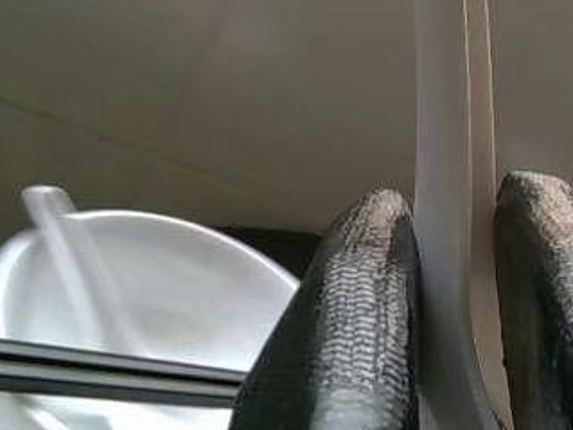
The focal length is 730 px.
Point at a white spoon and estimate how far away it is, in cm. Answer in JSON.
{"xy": [448, 4], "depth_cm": 9.0}
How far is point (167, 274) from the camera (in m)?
0.295
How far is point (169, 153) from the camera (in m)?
0.441
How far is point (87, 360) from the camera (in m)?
0.213
